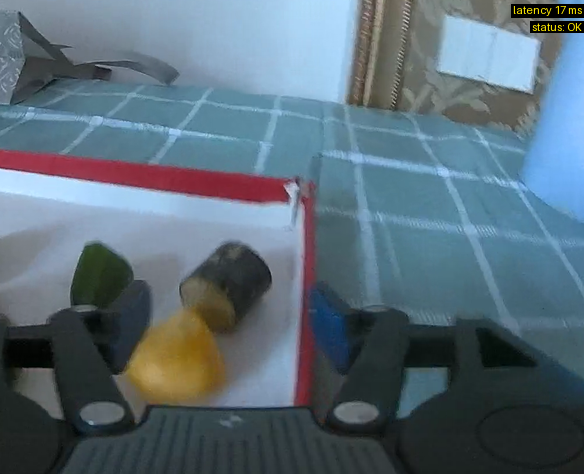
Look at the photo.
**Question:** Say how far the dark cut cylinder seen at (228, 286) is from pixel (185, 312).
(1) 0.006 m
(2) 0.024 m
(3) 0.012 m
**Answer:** (2) 0.024 m

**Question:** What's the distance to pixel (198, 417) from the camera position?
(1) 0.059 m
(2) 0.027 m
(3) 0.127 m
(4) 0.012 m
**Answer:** (1) 0.059 m

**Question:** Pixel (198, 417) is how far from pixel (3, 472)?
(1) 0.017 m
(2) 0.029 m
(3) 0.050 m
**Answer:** (2) 0.029 m

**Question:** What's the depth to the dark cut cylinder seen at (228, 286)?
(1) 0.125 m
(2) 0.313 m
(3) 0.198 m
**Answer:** (3) 0.198 m

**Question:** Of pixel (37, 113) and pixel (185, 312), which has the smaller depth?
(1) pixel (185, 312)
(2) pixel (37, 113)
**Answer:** (1) pixel (185, 312)

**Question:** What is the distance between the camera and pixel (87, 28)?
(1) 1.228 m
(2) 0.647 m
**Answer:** (2) 0.647 m

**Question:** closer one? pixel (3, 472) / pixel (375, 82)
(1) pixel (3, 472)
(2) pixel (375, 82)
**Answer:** (1) pixel (3, 472)

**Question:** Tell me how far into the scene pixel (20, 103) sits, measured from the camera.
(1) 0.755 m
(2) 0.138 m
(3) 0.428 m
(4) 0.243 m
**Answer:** (3) 0.428 m

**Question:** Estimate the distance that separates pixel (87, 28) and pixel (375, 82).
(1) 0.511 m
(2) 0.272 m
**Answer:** (1) 0.511 m

